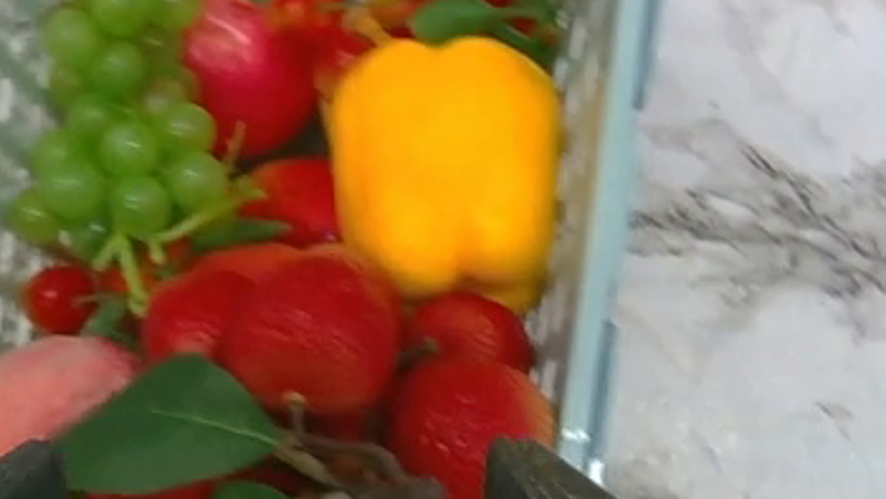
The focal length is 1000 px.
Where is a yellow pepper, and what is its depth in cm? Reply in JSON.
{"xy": [446, 135], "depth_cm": 28.2}
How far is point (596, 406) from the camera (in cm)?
24.2
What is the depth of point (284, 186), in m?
0.352
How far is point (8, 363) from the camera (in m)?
0.276
